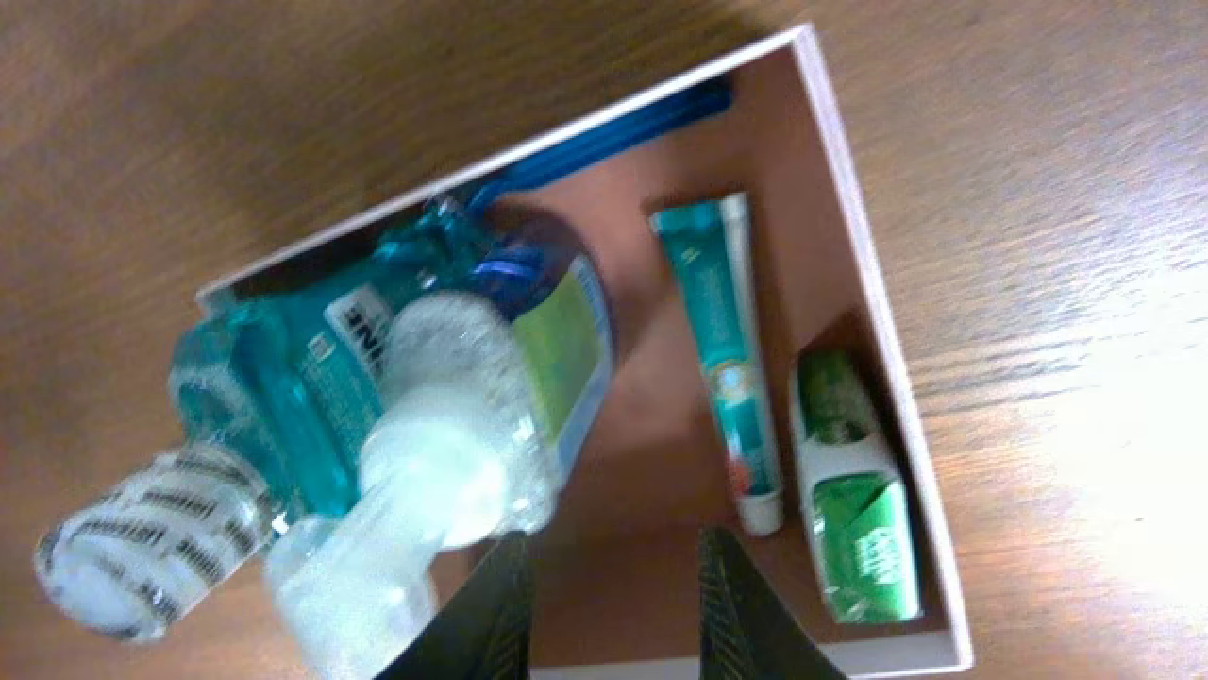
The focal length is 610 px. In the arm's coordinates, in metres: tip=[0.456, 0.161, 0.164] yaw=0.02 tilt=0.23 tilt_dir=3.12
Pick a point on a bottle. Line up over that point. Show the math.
Bottle: pixel (274, 376)
Going straight down, the gripper lands at: (695, 266)
Offset right in the image ≈ -0.095 m
Offset up in the image ≈ -0.002 m
Image right, in the arm's axes = (cos(yaw), sin(yaw)) = (cos(0.02), sin(0.02)) = (1.000, 0.020)
Image up, in the arm's axes = (-sin(yaw), cos(yaw)) = (-0.020, 1.000)
Move = offset right × image right + offset up × image up = -0.095 × (1.000, 0.020) + (-0.002) × (-0.020, 1.000) = (-0.095, -0.004) m
Target = tip + move = (0.456, 0.161) + (-0.095, -0.004) = (0.361, 0.157) m
Distance to move = √((-0.095)² + (-0.004)²) = 0.095 m
Already lined up (within 0.02 m)? 0.095 ≥ 0.02, so no
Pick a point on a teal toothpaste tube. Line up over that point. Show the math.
Teal toothpaste tube: pixel (703, 229)
Going straight down, the gripper lands at: (695, 266)
Offset right in the image ≈ 0.002 m
Offset up in the image ≈ 0.014 m
Image right, in the arm's axes = (cos(yaw), sin(yaw)) = (cos(0.02), sin(0.02)) = (1.000, 0.020)
Image up, in the arm's axes = (-sin(yaw), cos(yaw)) = (-0.020, 1.000)
Move = offset right × image right + offset up × image up = 0.002 × (1.000, 0.020) + 0.014 × (-0.020, 1.000) = (0.002, 0.014) m
Target = tip + move = (0.456, 0.161) + (0.002, 0.014) = (0.458, 0.175) m
Distance to move = √(0.002² + 0.014²) = 0.014 m
Already lined up (within 0.02 m)? 0.014 < 0.02, so yes
